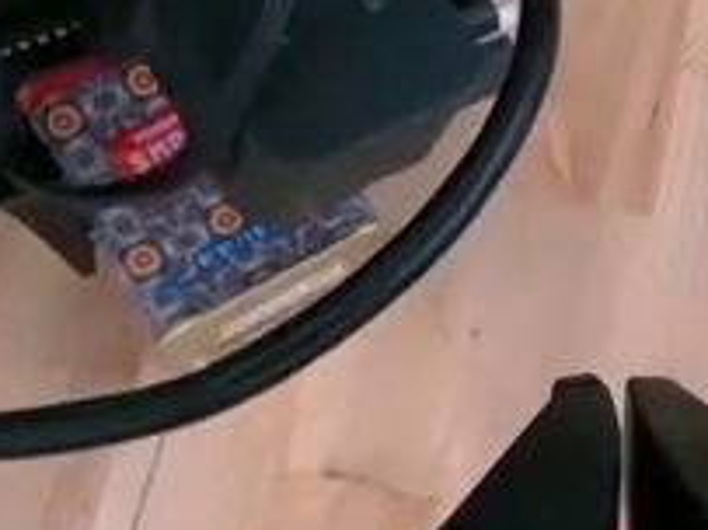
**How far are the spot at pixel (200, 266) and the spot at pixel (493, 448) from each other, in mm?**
94 millimeters

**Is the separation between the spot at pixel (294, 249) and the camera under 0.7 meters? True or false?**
true

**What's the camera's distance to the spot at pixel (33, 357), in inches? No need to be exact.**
13 inches

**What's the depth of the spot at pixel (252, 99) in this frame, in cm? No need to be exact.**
21 centimeters

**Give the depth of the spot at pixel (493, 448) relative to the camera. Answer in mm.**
314 millimeters

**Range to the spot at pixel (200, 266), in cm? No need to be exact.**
29 centimeters

